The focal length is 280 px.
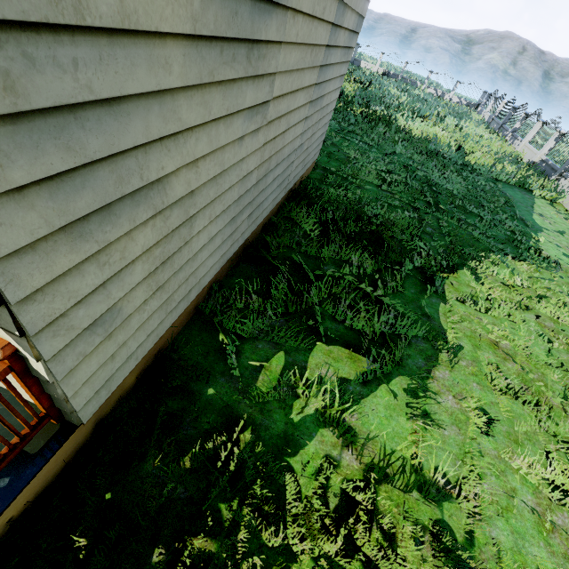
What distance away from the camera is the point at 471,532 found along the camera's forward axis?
2.83 metres

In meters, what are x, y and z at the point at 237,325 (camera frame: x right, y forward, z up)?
(-0.58, 3.56, -0.52)

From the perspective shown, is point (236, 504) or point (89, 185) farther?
point (236, 504)

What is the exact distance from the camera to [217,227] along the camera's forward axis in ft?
10.5

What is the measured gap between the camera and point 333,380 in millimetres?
3406

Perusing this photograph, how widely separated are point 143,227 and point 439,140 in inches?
647

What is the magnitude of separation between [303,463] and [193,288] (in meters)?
2.21

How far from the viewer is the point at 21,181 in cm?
111

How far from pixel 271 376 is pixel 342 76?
6.90 meters

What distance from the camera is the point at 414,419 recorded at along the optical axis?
11.3ft

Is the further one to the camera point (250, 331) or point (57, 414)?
point (250, 331)

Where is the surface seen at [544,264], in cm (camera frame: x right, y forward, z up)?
(726, 795, 56)

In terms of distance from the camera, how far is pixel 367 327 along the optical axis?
4.18 metres

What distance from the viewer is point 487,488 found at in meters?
3.18

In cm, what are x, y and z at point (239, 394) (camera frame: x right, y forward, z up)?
(-50, 319, -123)

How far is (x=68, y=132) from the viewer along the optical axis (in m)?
1.21

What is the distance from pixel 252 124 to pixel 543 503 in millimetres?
5274

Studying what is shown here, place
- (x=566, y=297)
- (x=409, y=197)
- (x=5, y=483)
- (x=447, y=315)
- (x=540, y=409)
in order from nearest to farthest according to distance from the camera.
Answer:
(x=5, y=483), (x=540, y=409), (x=447, y=315), (x=566, y=297), (x=409, y=197)

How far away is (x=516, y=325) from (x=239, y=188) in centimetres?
582

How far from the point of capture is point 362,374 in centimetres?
380

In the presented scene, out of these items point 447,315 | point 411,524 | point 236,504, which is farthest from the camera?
point 447,315

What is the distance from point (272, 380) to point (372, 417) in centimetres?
127

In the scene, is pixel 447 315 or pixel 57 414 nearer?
pixel 57 414
